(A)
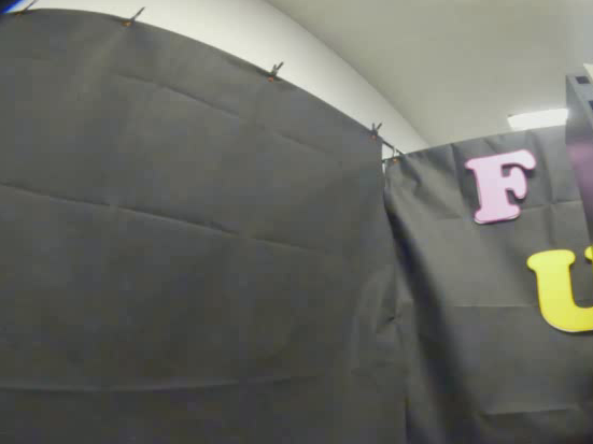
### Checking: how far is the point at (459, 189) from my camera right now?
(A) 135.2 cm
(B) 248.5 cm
(A) 135.2 cm

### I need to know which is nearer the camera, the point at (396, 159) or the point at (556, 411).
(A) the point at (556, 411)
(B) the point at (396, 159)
(A) the point at (556, 411)

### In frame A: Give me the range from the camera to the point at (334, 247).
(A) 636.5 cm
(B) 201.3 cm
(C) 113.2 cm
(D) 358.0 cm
(C) 113.2 cm

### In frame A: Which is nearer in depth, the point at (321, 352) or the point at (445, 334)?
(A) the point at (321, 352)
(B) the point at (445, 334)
(A) the point at (321, 352)

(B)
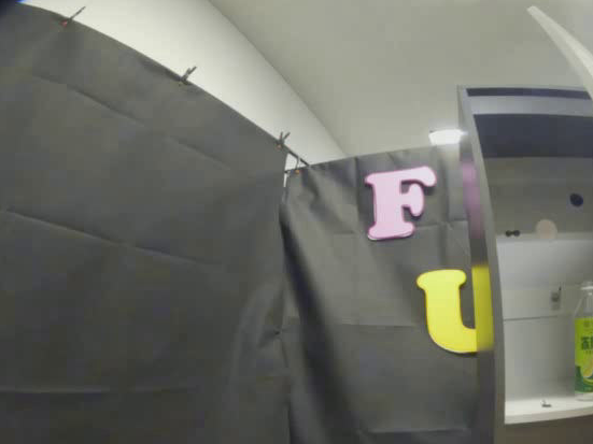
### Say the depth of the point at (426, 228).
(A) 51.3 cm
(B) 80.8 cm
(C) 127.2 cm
(C) 127.2 cm

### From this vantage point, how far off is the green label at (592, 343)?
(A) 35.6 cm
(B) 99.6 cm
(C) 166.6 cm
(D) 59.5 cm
(A) 35.6 cm

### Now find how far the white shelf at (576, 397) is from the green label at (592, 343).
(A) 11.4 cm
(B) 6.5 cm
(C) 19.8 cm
(A) 11.4 cm

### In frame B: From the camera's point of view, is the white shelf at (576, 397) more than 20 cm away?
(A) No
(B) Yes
(B) Yes

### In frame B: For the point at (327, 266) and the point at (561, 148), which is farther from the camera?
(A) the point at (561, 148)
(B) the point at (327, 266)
(B) the point at (327, 266)

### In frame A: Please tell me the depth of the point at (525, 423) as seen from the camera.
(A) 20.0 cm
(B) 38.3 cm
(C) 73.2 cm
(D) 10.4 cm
(C) 73.2 cm

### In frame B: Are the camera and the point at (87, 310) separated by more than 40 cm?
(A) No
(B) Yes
(B) Yes

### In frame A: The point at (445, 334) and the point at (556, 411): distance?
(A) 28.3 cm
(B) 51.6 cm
(B) 51.6 cm

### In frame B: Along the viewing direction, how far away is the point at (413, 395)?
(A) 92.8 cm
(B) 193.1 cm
(A) 92.8 cm

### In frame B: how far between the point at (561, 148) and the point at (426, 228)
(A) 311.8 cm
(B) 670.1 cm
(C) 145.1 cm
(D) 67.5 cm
(D) 67.5 cm

